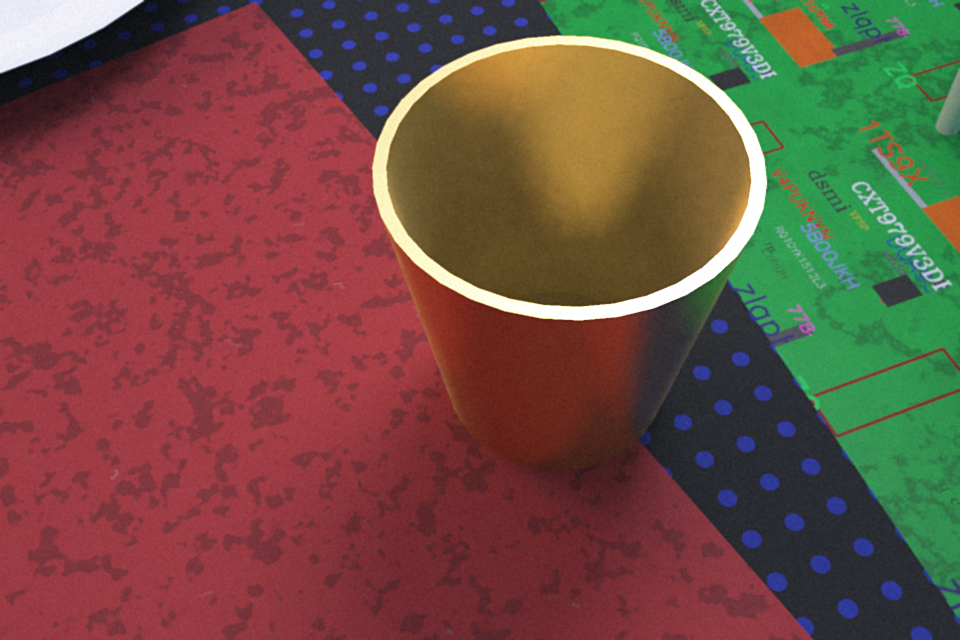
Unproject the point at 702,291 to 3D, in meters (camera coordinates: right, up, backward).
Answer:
(0.046, 0.006, -0.230)

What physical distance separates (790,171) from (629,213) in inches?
43.90

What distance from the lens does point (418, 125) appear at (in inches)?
10.43

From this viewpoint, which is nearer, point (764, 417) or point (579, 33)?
point (764, 417)

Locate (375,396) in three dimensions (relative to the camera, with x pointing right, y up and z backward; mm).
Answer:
(-30, -22, -314)

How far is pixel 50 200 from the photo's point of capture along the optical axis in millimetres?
362

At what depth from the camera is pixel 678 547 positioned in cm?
28.4

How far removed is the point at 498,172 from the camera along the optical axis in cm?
29.4

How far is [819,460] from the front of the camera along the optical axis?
0.299 metres

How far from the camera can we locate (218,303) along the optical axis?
0.335 meters

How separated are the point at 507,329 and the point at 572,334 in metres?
0.014

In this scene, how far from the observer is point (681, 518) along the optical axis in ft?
0.948

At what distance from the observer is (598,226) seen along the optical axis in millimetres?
309

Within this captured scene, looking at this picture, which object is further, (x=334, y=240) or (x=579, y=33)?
(x=579, y=33)

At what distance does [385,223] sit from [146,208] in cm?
15.0

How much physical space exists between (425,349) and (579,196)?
0.209ft

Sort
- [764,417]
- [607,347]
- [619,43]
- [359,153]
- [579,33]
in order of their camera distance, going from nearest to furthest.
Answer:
[607,347], [619,43], [764,417], [359,153], [579,33]
